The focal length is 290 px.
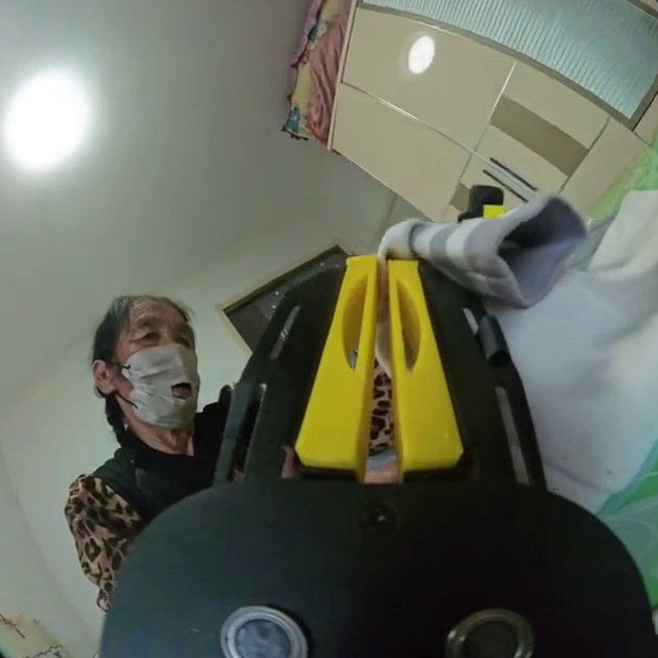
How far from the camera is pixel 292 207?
9.687 feet

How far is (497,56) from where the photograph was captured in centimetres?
68.7

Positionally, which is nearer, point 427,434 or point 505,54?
point 427,434

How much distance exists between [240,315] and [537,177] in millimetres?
2539

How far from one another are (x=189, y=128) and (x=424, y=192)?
1619mm

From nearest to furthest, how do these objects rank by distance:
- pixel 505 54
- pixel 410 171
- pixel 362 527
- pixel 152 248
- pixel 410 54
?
pixel 362 527
pixel 505 54
pixel 410 54
pixel 410 171
pixel 152 248

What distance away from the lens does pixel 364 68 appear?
1160 millimetres

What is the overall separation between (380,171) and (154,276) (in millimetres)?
2213

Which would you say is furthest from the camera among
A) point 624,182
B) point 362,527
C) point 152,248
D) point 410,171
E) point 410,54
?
point 152,248

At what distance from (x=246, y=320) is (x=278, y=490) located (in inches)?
109.08

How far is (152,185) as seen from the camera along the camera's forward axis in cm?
178.6

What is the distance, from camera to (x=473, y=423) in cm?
6.3

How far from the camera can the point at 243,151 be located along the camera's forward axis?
204.8cm

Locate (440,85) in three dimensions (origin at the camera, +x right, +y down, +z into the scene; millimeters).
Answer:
(450, -1080, 950)

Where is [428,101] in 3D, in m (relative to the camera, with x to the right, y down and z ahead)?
(0.421, -1.053, 1.042)

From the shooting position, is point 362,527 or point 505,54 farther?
point 505,54

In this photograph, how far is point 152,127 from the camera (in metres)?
1.426

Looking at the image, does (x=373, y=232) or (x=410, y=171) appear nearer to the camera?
(x=410, y=171)

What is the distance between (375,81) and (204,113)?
116.8 centimetres

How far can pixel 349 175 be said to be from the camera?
2563mm

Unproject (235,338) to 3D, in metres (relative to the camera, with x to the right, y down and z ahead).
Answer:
(-0.842, 0.092, 2.610)

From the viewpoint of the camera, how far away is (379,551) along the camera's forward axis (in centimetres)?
4.4

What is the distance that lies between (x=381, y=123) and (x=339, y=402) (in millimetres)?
1691
